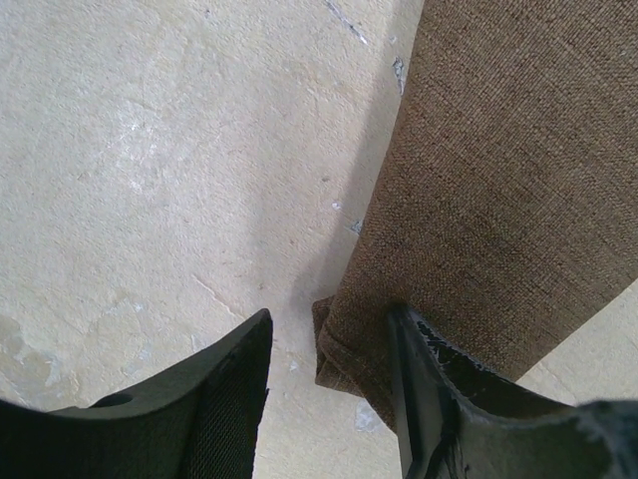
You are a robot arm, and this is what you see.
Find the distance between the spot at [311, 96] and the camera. 14.0 cm
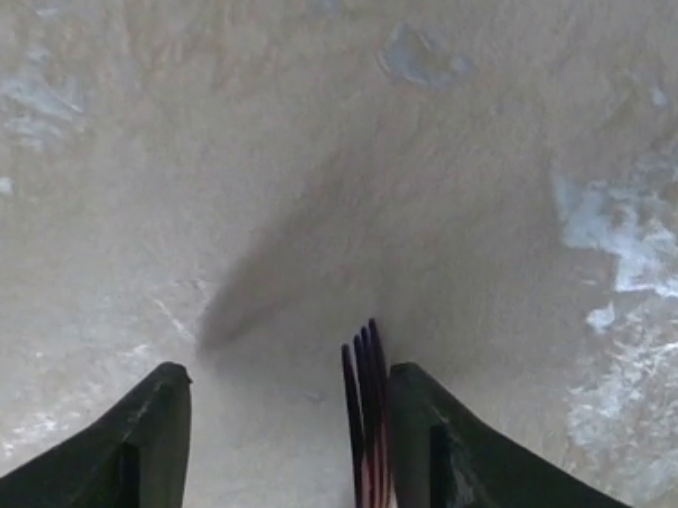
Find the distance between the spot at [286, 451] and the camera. 16.1 cm
